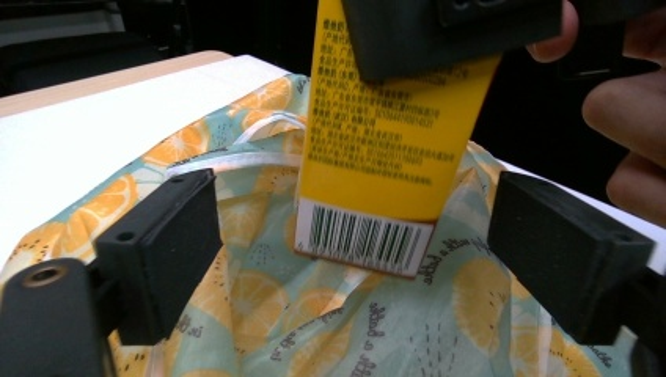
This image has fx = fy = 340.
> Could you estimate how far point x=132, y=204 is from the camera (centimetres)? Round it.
The camera is 13 cm from point x=132, y=204.
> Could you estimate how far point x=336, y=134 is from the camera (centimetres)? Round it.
The camera is 8 cm from point x=336, y=134.
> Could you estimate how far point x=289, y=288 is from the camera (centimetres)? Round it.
The camera is 20 cm from point x=289, y=288.
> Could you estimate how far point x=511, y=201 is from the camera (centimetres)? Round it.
The camera is 9 cm from point x=511, y=201.
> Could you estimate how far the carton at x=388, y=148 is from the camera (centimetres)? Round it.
The camera is 8 cm from the carton at x=388, y=148.
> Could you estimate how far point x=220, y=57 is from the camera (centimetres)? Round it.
The camera is 50 cm from point x=220, y=57.
